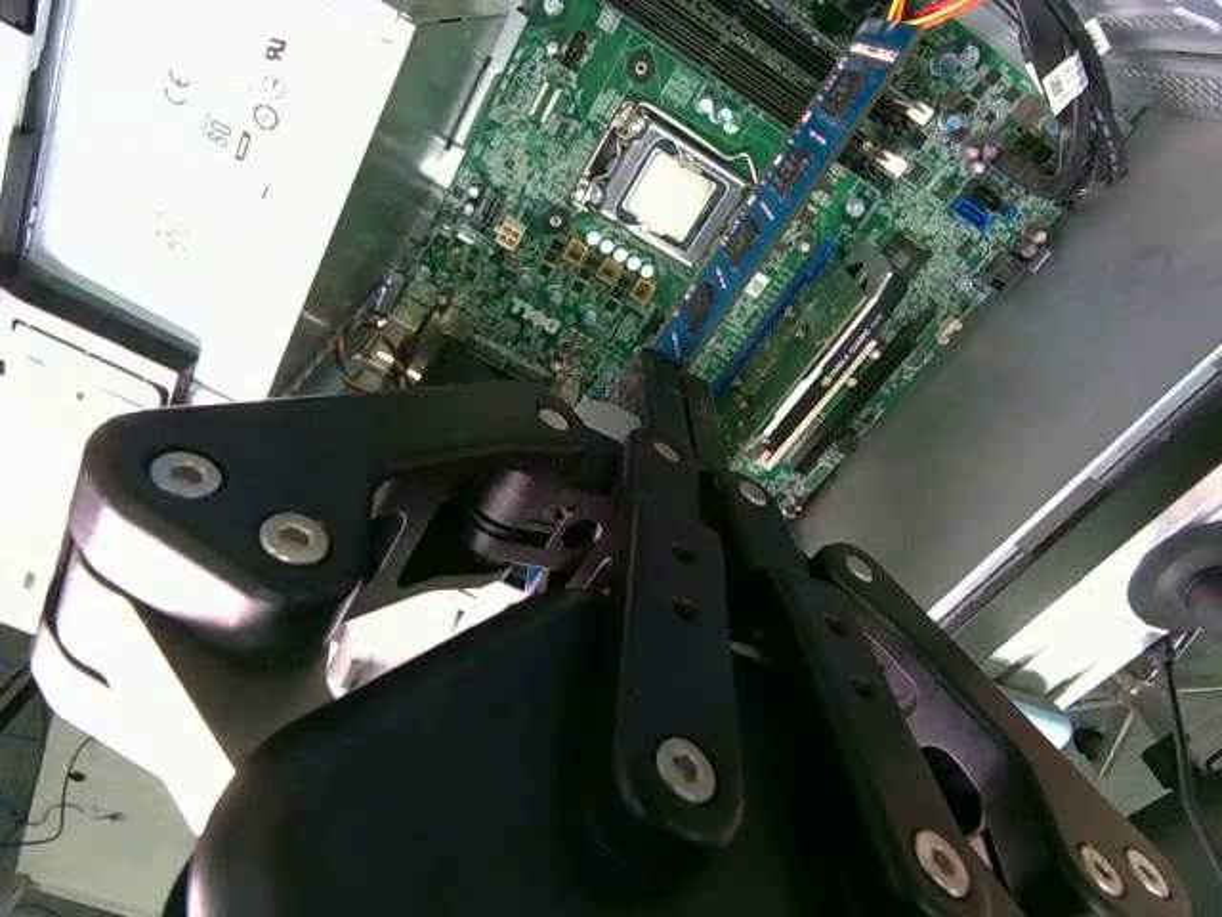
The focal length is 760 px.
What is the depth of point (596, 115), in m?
0.327
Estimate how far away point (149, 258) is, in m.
0.221
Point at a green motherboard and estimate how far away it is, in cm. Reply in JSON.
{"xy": [545, 285], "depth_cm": 36.7}
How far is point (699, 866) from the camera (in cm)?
6.3
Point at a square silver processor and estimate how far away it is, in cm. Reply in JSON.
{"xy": [655, 180], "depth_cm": 33.5}
